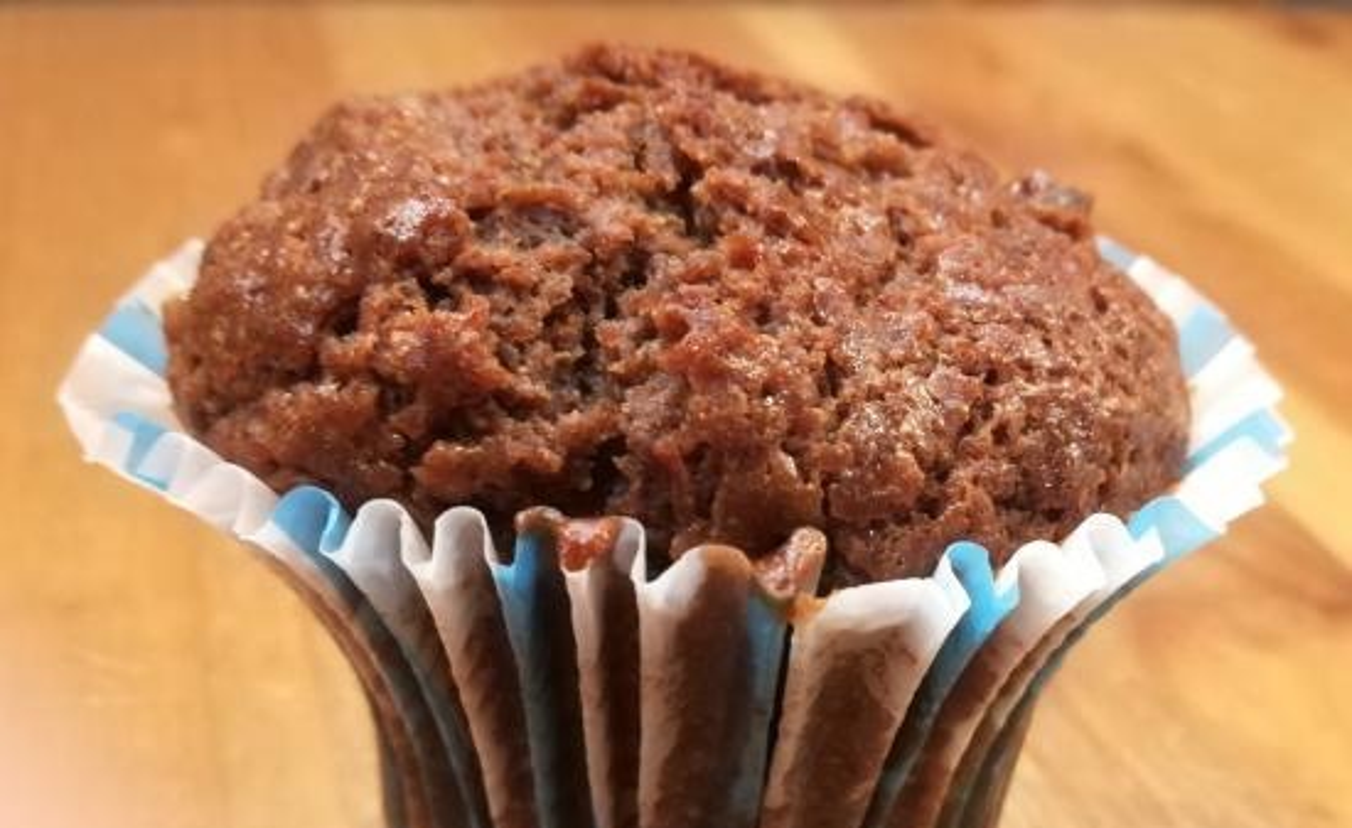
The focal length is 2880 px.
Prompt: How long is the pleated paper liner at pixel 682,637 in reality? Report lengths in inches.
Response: 3.0 inches

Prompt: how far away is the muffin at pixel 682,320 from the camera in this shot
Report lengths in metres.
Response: 0.183 metres

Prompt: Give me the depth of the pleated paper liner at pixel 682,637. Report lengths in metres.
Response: 0.182 metres

